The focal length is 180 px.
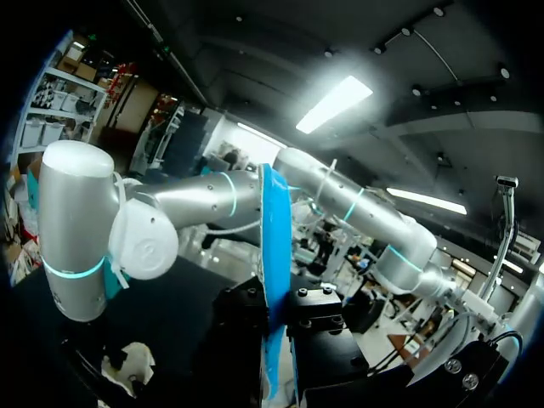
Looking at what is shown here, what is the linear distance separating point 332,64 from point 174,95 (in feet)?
11.99

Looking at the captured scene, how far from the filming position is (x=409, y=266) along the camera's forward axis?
0.34m

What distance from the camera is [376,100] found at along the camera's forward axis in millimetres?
2031

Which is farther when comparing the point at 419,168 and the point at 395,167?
the point at 395,167

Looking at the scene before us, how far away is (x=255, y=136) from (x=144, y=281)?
15.415 ft

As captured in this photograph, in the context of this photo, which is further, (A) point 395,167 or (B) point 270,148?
(B) point 270,148

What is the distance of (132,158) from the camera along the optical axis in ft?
9.85

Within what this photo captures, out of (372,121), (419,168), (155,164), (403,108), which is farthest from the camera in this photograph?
(155,164)

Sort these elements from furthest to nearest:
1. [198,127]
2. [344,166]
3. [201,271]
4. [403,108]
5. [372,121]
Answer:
[344,166] → [372,121] → [403,108] → [198,127] → [201,271]

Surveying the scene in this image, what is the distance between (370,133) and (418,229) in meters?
3.09

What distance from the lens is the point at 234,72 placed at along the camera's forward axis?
3029 millimetres

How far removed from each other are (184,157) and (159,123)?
2.67 meters

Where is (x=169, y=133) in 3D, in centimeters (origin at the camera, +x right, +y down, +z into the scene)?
(-243.0, -171.2, 328.3)

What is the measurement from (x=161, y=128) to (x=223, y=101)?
200.4 cm

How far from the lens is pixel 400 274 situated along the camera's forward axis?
34.3cm

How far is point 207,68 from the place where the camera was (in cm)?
290.0

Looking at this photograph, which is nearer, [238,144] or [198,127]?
[198,127]

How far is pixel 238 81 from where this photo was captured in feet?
10.97

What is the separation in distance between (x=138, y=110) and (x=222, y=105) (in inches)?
93.71

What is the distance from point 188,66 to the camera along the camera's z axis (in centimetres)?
256.3

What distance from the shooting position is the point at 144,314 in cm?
34.1

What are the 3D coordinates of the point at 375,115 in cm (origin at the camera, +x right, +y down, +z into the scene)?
(162.2, -156.0, 235.6)

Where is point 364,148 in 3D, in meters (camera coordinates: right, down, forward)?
(1.966, -1.382, 3.564)
